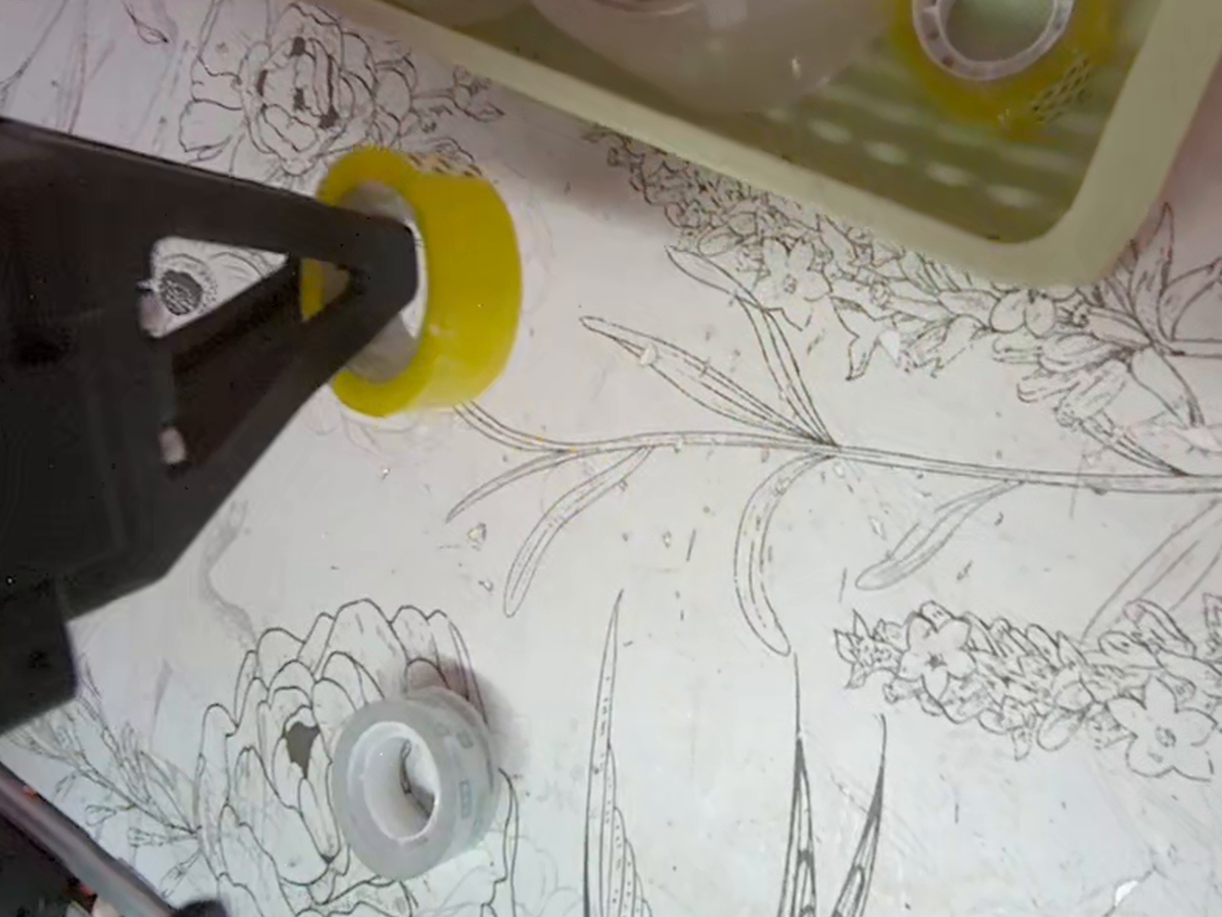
Identify whichever of the small colourless roll at column 456, row 821 and the yellow roll at column 470, row 296 lies farther from the camera.
=> The small colourless roll.
Give me the width of the small colourless roll at column 456, row 821, please. Report lengths in centimeters.
=> 5.0cm.
Measure the straight-line distance from the small colourless roll at column 456, row 821 to the yellow roll at column 470, row 296. Report lengths in centimeters.
=> 15.5cm.
